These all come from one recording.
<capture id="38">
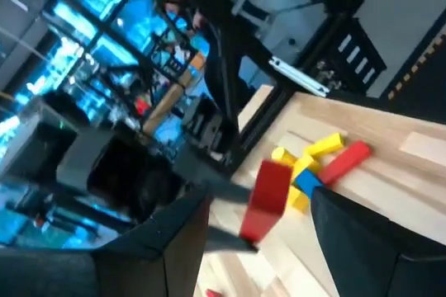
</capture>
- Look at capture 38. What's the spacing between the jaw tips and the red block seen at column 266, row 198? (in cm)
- 1.5 cm.
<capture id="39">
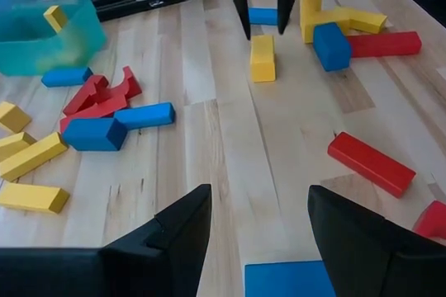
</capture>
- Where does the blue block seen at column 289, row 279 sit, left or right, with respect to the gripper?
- Right.
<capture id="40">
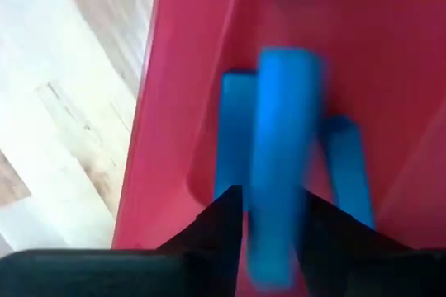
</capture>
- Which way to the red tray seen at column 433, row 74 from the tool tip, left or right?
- Right.
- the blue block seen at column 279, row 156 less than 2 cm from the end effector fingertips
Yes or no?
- No.
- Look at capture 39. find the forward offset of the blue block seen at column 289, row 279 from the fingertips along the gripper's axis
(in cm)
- 5.9 cm.
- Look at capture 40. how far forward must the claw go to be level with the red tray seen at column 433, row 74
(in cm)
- 3.1 cm.
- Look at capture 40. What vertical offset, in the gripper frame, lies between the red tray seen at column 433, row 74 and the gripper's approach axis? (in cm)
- 4.7 cm up.
